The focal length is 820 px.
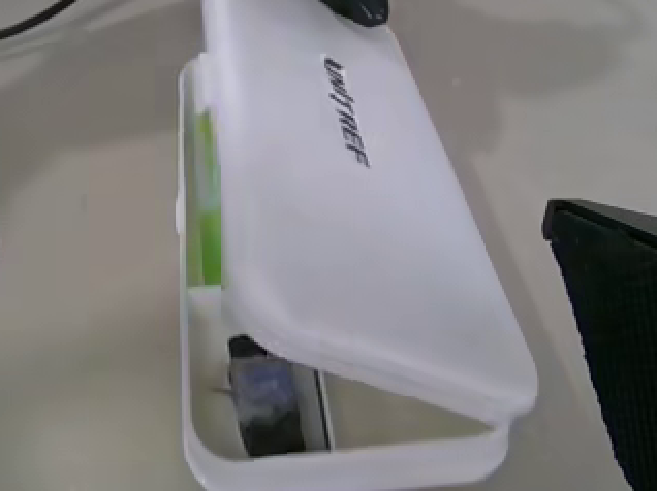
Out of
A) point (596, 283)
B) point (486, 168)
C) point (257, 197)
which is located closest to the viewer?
point (596, 283)

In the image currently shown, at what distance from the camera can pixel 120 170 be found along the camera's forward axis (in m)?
0.314

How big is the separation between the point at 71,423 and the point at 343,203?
101mm

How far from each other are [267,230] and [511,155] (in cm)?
14.5

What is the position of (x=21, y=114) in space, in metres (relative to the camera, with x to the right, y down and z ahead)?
(-0.136, -0.058, 0.345)

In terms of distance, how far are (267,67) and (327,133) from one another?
0.029 m

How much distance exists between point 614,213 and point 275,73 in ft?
0.542

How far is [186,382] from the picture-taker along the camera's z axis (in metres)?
0.225

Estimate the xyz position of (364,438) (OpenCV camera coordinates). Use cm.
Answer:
(0.9, 5.1, 22.5)

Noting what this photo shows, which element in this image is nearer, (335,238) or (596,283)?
(596,283)

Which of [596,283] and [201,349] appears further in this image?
[201,349]

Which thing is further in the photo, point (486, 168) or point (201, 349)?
point (486, 168)

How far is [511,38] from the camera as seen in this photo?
380 millimetres

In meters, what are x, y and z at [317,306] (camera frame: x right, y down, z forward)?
(-0.003, 0.013, 0.188)

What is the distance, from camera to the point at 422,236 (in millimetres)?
230

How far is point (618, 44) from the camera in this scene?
373 millimetres

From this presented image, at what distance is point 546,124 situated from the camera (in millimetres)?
328

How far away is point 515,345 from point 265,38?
0.121 m

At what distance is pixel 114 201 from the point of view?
301 mm

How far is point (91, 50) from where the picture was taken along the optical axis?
38.0 cm

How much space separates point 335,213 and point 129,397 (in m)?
0.083

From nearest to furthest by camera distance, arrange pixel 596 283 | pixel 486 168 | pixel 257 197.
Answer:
pixel 596 283
pixel 257 197
pixel 486 168

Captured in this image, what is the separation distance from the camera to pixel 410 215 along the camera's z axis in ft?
0.769
